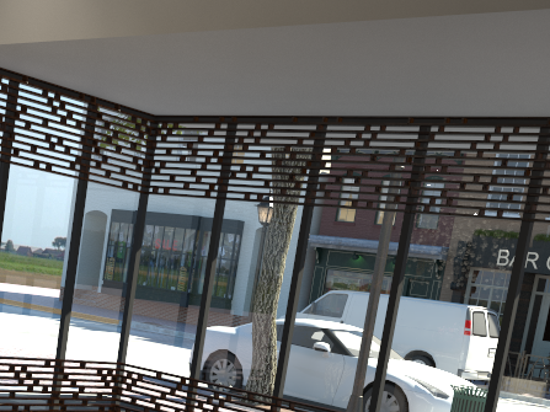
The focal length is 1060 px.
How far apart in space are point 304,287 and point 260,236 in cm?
60

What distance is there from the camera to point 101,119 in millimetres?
8886

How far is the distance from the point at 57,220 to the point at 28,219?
30cm

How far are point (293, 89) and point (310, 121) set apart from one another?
104cm

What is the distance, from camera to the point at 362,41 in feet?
19.5

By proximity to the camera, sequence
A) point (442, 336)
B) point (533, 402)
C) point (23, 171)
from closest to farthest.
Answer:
1. point (533, 402)
2. point (442, 336)
3. point (23, 171)

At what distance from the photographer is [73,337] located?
8893 mm

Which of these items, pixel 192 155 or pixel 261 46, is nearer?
pixel 261 46

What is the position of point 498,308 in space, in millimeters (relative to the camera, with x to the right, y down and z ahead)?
(1489, 694, 7381)

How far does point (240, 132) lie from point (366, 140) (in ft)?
4.03

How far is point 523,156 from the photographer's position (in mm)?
7481

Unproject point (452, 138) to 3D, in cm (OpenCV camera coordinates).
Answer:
(119, -42, 781)

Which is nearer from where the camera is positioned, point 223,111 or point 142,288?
point 223,111

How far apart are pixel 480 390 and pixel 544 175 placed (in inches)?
56.8

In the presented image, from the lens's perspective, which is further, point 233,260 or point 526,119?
point 233,260

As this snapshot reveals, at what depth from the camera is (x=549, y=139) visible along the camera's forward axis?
7.40 m

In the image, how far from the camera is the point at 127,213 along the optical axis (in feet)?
30.6

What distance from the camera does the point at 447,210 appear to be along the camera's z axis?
7731mm

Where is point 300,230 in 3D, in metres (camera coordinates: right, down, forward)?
(0.19, 0.20, 8.39)

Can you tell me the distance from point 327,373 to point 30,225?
2.62 meters

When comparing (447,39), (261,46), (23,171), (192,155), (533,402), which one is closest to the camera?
(447,39)

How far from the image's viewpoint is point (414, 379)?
301 inches

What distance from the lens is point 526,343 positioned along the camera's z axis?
7.23m
